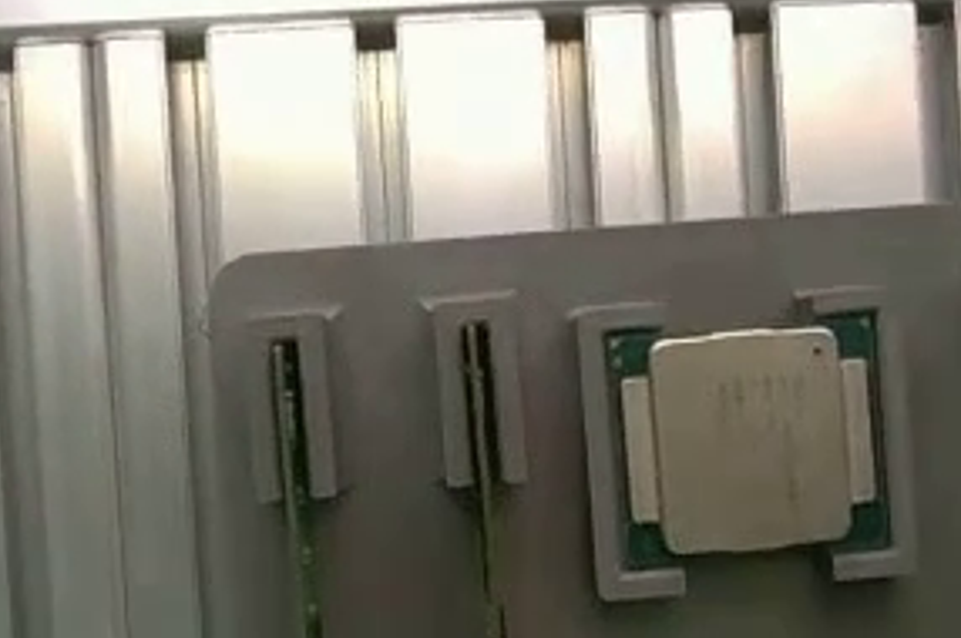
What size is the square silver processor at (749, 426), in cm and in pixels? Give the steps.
Actual size: about 4.2 cm
Endpoints: (742, 334), (759, 548)
Apparent size = sqrt((759 - 742)^2 + (548 - 334)^2) = 215 px
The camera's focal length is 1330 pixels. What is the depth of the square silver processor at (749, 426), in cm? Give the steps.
Distance from the camera = focal length * actual size / apparent size = 1330 * 4.2 / 215 = 26.0 cm
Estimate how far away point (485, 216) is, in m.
0.278
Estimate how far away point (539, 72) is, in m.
0.280
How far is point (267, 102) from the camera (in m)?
0.277
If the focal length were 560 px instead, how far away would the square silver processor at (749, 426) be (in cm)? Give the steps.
Distance from the camera = focal length * actual size / apparent size = 560 * 4.2 / 215 = 10.9 cm
